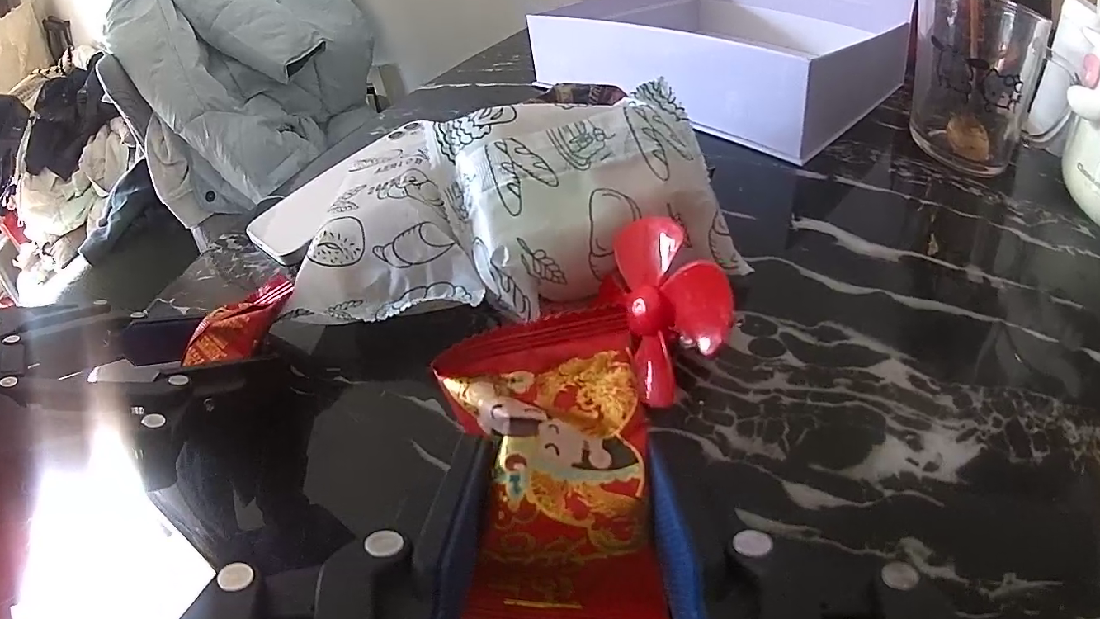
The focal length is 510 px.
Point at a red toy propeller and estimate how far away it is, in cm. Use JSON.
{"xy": [669, 314], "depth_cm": 13.7}
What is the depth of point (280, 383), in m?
0.16
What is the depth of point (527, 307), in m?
0.16
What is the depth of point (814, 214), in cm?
20.8
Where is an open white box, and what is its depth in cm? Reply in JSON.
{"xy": [719, 66], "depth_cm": 24.1}
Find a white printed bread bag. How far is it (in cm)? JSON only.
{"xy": [521, 206], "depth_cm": 15.4}
